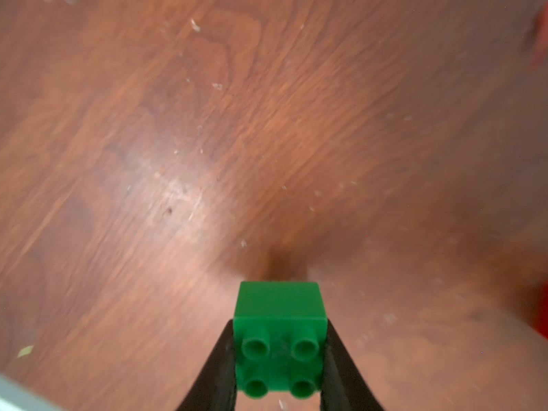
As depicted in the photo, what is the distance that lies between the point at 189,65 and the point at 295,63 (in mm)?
42

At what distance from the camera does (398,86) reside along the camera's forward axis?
0.098m

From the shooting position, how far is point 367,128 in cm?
10.2

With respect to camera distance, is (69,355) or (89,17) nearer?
(89,17)

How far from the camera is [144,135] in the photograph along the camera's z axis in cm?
9.8

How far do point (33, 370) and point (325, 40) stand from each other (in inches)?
8.34

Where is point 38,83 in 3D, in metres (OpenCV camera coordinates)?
(-0.091, -0.044, 0.090)

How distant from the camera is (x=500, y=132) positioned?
4.20 inches

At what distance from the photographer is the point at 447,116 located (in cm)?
10.3

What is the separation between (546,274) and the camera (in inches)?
5.21

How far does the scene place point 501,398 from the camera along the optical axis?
16.0 cm

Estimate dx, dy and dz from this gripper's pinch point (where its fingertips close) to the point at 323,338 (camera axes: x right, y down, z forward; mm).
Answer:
(15, -4, -12)

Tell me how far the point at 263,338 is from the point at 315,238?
5.1 cm

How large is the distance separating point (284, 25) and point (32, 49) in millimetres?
94

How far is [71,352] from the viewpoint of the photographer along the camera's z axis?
0.417 ft

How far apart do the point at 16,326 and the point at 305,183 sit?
0.160 meters

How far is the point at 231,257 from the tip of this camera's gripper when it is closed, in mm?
40

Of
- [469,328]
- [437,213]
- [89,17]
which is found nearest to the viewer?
[89,17]

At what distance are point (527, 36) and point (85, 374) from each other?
266mm

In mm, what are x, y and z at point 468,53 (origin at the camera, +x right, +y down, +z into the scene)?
(84, -61, 96)

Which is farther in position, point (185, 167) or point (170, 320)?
point (170, 320)

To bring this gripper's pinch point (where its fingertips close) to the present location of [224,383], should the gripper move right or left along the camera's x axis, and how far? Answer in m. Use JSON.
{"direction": "left", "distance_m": 0.018}

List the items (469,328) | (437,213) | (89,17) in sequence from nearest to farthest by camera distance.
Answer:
1. (89,17)
2. (437,213)
3. (469,328)

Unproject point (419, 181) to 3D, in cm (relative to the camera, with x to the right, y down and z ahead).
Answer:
(7.1, -1.1, 11.1)

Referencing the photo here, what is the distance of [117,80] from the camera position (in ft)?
0.300

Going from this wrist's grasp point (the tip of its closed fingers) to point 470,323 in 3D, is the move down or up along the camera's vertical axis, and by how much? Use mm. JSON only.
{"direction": "down", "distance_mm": 18}
